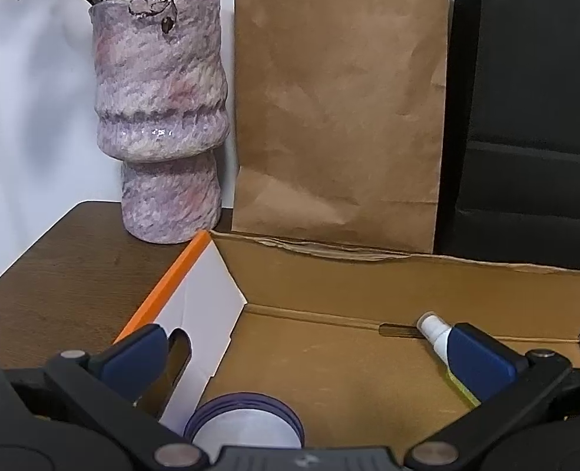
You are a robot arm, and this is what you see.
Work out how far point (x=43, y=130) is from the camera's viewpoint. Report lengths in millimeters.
516 mm.
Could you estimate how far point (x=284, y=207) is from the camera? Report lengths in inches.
17.3 in.
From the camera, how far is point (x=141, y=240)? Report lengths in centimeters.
44.2 cm.
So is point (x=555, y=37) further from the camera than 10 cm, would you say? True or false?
True.
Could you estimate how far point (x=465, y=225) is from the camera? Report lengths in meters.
0.379 m.
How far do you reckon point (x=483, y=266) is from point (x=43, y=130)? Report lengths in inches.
21.5 in.
